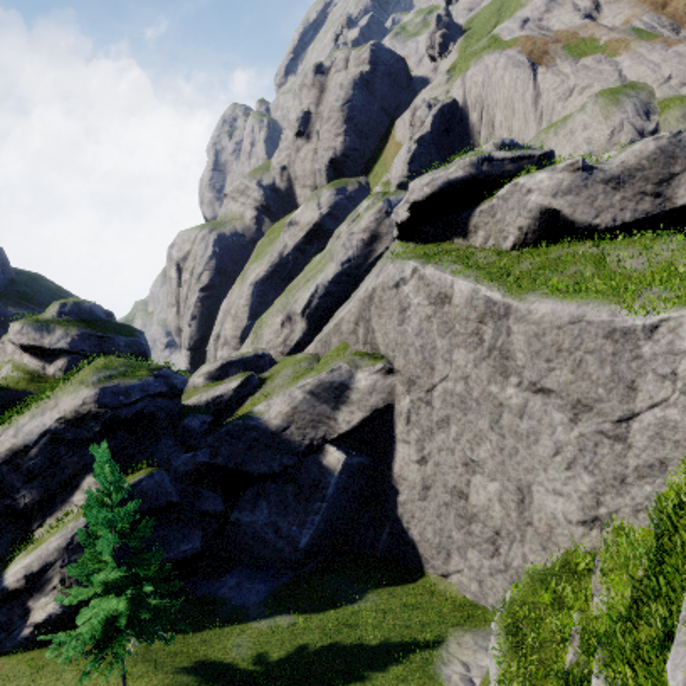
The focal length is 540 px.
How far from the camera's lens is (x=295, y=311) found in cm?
4333

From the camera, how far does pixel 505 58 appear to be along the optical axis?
2052 inches

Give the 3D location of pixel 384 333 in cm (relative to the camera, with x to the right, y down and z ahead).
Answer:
(245, -63, 3203)

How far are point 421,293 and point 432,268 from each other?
1486 mm

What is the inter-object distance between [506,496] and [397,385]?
930 cm

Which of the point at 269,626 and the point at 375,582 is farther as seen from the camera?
the point at 375,582

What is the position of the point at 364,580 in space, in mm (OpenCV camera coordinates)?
(1191, 13474, 31294)

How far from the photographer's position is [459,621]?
88.2 feet

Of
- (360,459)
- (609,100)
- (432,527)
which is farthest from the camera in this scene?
(609,100)

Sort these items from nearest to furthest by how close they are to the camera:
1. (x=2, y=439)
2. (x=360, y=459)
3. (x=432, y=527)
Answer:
(x=2, y=439) < (x=432, y=527) < (x=360, y=459)

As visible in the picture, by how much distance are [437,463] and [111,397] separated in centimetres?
1737

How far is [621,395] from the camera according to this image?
19695mm

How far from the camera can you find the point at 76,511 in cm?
2729

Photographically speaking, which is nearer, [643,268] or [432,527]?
[643,268]

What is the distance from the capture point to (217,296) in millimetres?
67719

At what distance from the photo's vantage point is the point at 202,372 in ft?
121

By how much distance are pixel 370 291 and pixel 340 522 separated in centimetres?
1450

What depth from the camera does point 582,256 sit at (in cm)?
2592

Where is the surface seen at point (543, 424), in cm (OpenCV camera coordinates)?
(828, 330, 2241)

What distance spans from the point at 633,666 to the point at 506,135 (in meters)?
48.8

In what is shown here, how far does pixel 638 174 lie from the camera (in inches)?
1094

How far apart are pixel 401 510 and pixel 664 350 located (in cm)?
1908

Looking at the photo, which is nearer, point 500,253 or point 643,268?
point 643,268
